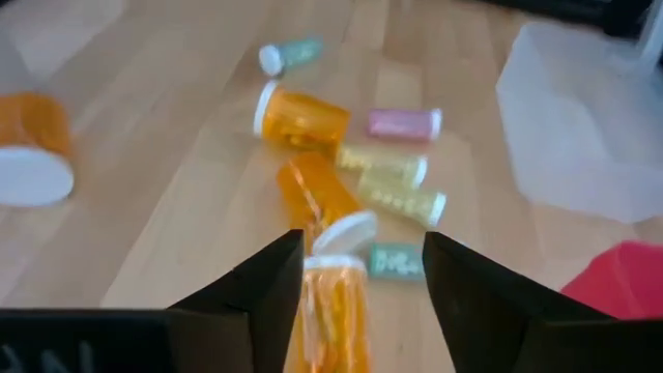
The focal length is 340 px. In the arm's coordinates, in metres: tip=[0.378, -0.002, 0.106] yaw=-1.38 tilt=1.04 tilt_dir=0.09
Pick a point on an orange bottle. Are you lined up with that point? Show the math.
Orange bottle: pixel (330, 310)
Where the gripper would land, going straight down: (331, 320)
Offset right in the picture ≈ 0.000 m
Offset up in the picture ≈ 0.005 m
Picture right, in the arm's axes = (cos(yaw), sin(yaw)) = (cos(-1.38), sin(-1.38)) = (0.190, -0.982)
Picture up, in the arm's axes = (-sin(yaw), cos(yaw)) = (0.982, 0.190)
Move = offset right · picture right + offset up · picture up = 0.000 · (0.190, -0.982) + 0.005 · (0.982, 0.190) = (0.005, 0.001) m
New position = tip + move = (0.378, -0.002) + (0.005, 0.001) = (0.383, -0.001) m
Distance to move = √(0.005² + 0.001²) = 0.005 m
Lined up (within 0.02 m)? 0.005 < 0.02, so yes
